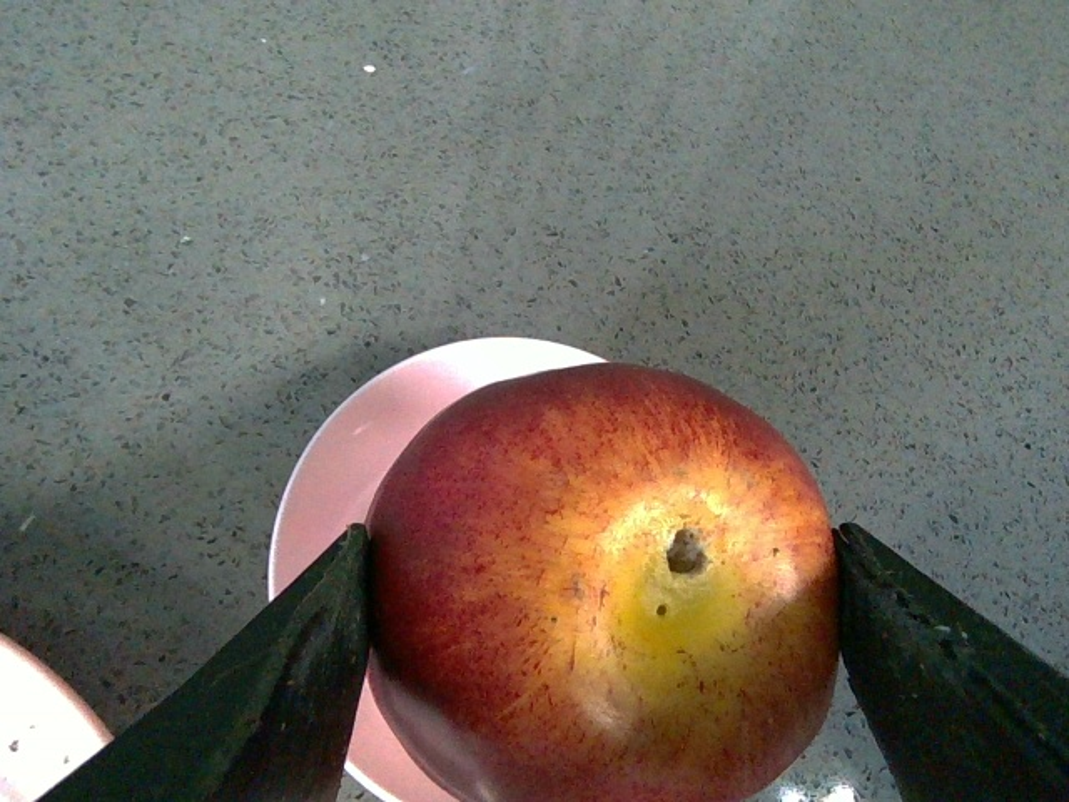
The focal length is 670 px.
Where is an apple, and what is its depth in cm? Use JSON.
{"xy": [607, 622], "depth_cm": 8.1}
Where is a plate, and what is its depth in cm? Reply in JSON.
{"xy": [324, 493], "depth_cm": 16.1}
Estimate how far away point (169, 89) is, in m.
0.248
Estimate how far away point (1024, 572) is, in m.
0.239
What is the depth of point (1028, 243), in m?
0.316
